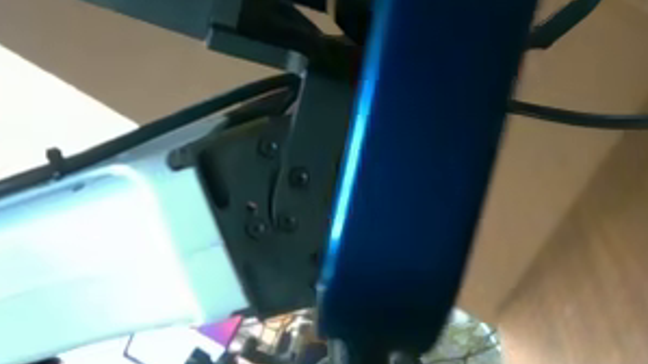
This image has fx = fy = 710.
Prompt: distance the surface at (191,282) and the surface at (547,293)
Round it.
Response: 23 in

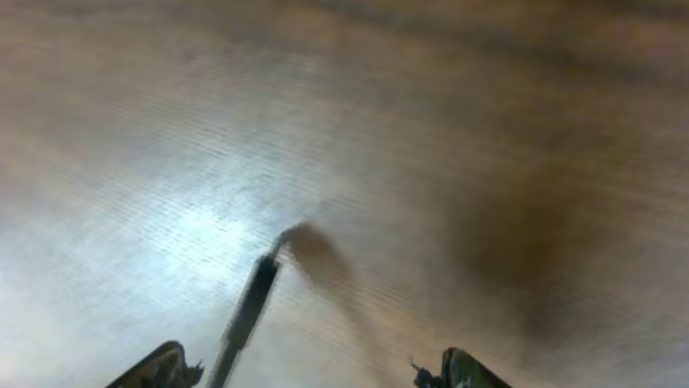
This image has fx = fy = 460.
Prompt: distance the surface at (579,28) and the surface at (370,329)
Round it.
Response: 3 in

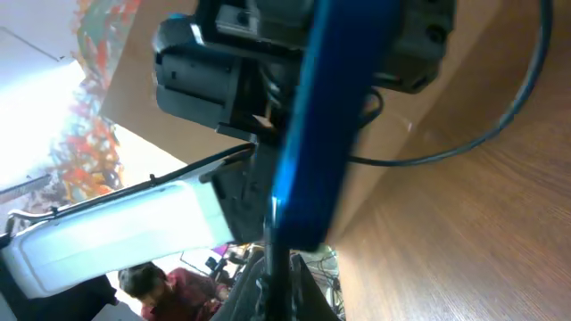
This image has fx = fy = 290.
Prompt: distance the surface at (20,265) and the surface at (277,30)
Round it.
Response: 10 in

